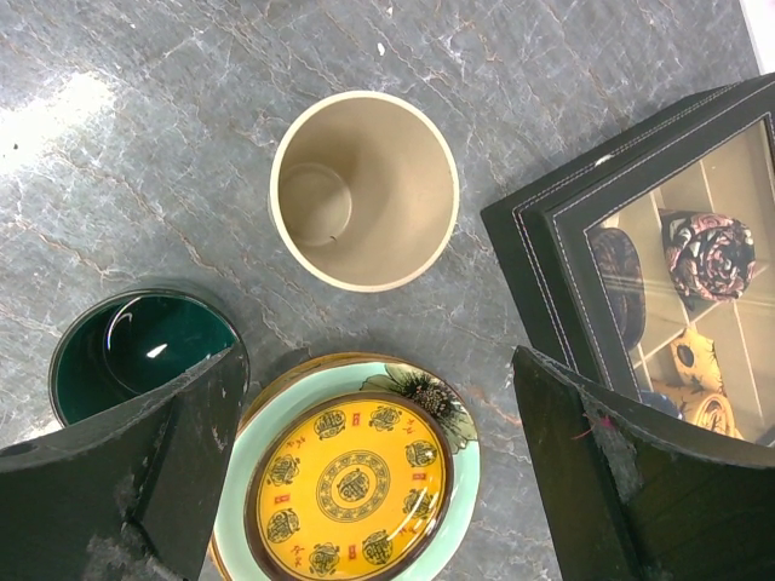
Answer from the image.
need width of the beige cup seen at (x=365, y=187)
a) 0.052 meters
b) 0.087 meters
b)

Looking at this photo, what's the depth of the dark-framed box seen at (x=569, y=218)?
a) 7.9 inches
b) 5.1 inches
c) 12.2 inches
c)

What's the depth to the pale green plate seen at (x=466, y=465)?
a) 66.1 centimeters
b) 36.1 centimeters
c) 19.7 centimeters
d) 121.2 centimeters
b)

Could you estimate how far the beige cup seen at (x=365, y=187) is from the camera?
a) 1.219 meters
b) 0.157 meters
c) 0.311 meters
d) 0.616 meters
c)

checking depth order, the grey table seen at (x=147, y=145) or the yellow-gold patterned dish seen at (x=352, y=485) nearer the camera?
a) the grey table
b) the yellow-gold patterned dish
a)

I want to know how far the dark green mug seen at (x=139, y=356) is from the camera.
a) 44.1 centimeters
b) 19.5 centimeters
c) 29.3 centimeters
c)

